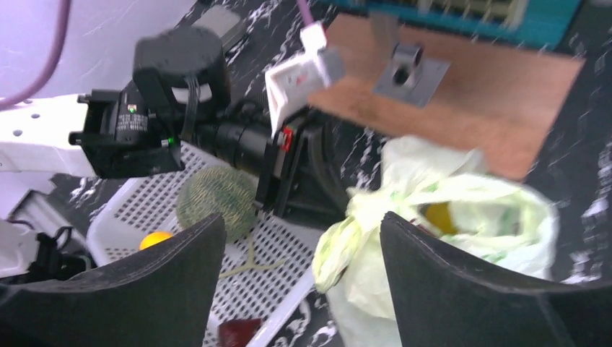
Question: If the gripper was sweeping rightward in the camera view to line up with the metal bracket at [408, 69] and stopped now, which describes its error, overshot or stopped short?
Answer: Stopped short

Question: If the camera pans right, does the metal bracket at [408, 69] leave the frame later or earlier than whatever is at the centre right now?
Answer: Later

